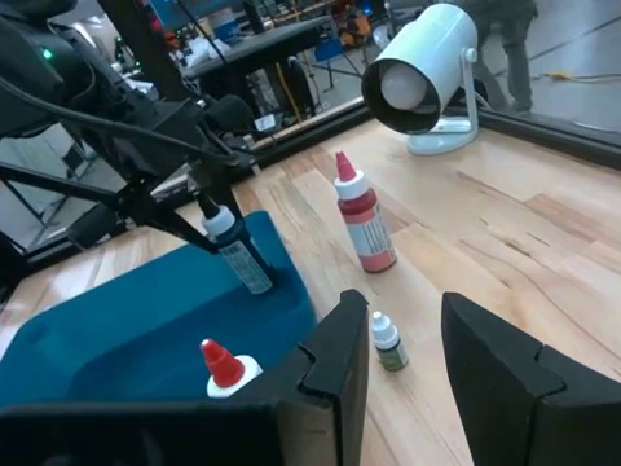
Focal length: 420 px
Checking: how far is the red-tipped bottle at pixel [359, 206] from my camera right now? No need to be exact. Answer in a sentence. From the lens, the red-tipped bottle at pixel [359, 206] is about 0.36 metres away.
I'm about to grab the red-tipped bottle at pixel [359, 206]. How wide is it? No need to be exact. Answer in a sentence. The physical width of the red-tipped bottle at pixel [359, 206] comes out to 0.03 metres.
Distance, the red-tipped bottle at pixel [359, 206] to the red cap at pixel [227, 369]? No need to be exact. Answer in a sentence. A string stretched from the red-tipped bottle at pixel [359, 206] to the red cap at pixel [227, 369] would measure 0.19 metres.
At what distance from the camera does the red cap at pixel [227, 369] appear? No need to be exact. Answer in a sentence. From where the picture was taken, the red cap at pixel [227, 369] is about 0.20 metres away.
